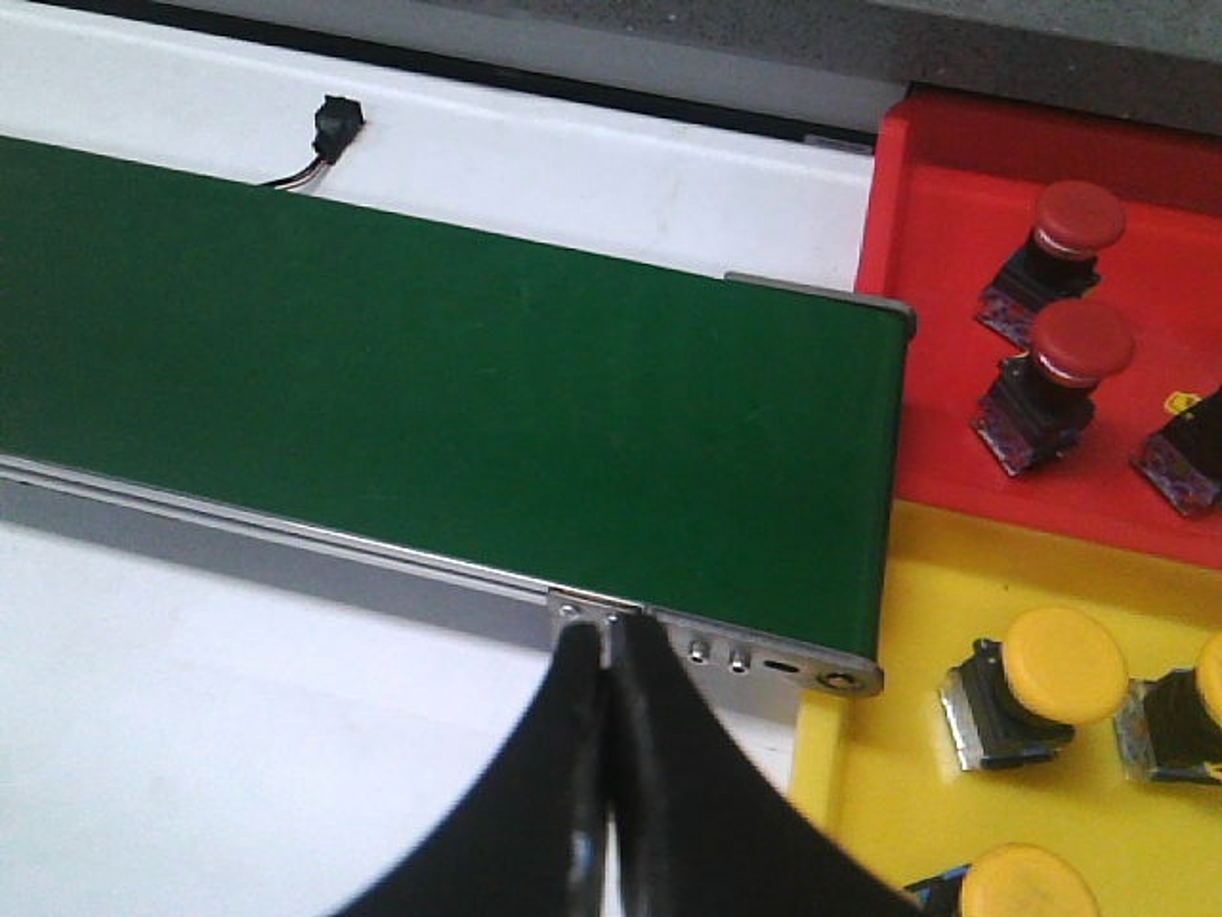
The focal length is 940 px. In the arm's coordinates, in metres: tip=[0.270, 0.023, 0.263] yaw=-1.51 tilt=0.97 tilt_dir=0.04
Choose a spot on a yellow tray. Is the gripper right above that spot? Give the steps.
Yellow tray: at (869, 786)
Spot straight below the gripper: below the image
Offset right in the image ≈ 0.093 m
Offset up in the image ≈ 0.053 m
Image right, in the arm's axes = (cos(yaw), sin(yaw)) = (cos(-1.51), sin(-1.51)) = (0.061, -0.998)
Image up, in the arm's axes = (-sin(yaw), cos(yaw)) = (0.998, 0.061)
Move = offset right × image right + offset up × image up = 0.093 × (0.061, -0.998) + 0.053 × (0.998, 0.061) = (0.059, -0.090) m
Goal = tip + move = (0.270, 0.023) + (0.059, -0.090) = (0.329, -0.067) m
Length of the move = √(0.059² + (-0.090)²) = 0.108 m
Lined up (within 0.02 m)? 0.108 ≥ 0.02, so no
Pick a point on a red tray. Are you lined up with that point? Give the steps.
Red tray: at (934, 287)
Spot straight below the gripper: below the image
Offset right in the image ≈ 0.165 m
Offset up in the image ≈ 0.292 m
Image right, in the arm's axes = (cos(yaw), sin(yaw)) = (cos(-1.51), sin(-1.51)) = (0.061, -0.998)
Image up, in the arm's axes = (-sin(yaw), cos(yaw)) = (0.998, 0.061)
Move = offset right × image right + offset up × image up = 0.165 × (0.061, -0.998) + 0.292 × (0.998, 0.061) = (0.301, -0.147) m
Goal = tip + move = (0.270, 0.023) + (0.301, -0.147) = (0.571, -0.124) m
Length of the move = √(0.301² + (-0.147)²) = 0.335 m
Lined up (within 0.02 m)? 0.335 ≥ 0.02, so no
